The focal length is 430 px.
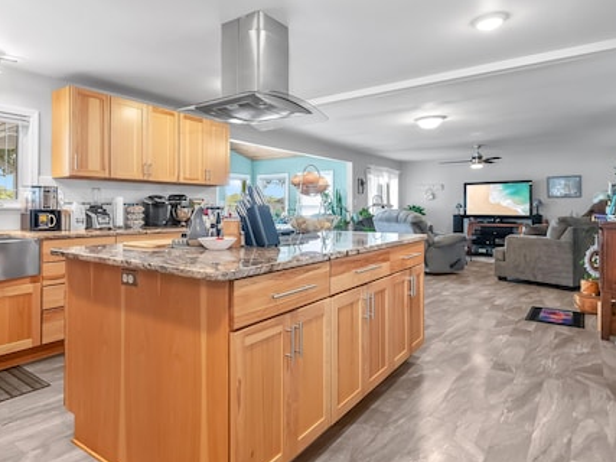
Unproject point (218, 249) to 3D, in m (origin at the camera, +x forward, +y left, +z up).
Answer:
(2.01, 0.43, -0.08)

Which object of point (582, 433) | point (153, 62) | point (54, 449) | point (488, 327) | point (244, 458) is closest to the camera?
point (244, 458)

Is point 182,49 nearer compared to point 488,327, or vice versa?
point 182,49

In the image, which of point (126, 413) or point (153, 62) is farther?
point (153, 62)

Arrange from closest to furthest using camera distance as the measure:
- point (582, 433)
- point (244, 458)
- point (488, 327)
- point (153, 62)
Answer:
point (244, 458) → point (582, 433) → point (153, 62) → point (488, 327)

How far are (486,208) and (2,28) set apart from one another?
10.00 metres

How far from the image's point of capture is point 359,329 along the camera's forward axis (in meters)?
2.27

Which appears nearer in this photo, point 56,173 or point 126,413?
point 126,413

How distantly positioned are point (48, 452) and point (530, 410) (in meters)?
2.47

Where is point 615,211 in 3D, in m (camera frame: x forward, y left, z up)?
(4.58, -2.95, 0.19)

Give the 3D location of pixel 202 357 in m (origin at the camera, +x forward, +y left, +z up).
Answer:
(1.45, 0.36, -0.43)

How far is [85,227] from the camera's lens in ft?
12.5

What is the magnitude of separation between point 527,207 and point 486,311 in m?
6.15

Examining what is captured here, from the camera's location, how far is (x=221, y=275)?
1344 mm

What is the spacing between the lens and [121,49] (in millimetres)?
3172

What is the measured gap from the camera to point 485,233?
33.2 ft

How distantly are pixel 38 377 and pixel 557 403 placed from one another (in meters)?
3.21

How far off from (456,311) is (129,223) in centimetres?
350

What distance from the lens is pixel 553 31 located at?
3221 millimetres

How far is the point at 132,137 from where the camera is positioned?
12.7 feet

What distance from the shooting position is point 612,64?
4016 mm

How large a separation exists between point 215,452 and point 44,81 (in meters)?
3.62

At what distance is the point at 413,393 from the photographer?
2685mm
